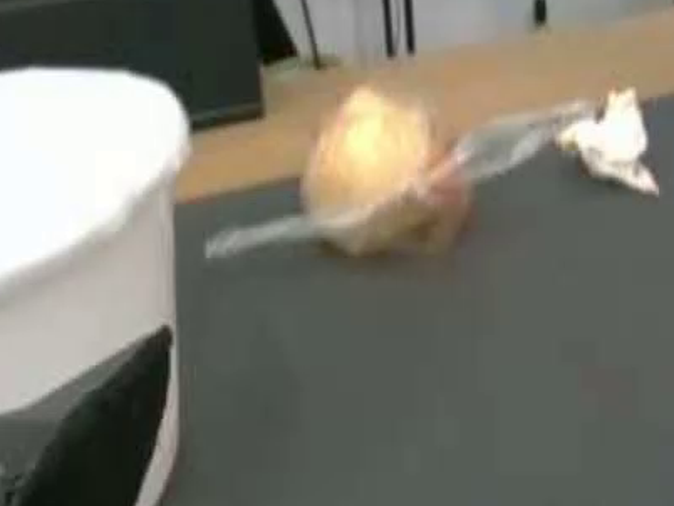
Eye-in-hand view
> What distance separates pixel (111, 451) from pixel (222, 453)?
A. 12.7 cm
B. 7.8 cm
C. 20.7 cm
C
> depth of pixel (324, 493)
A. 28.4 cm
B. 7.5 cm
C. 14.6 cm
A
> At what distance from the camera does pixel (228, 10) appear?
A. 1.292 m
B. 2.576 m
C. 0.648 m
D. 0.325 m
C
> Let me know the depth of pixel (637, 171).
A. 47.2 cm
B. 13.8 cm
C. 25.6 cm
A
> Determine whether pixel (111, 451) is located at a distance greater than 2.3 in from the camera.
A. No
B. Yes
B
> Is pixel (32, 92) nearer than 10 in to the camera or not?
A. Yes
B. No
B
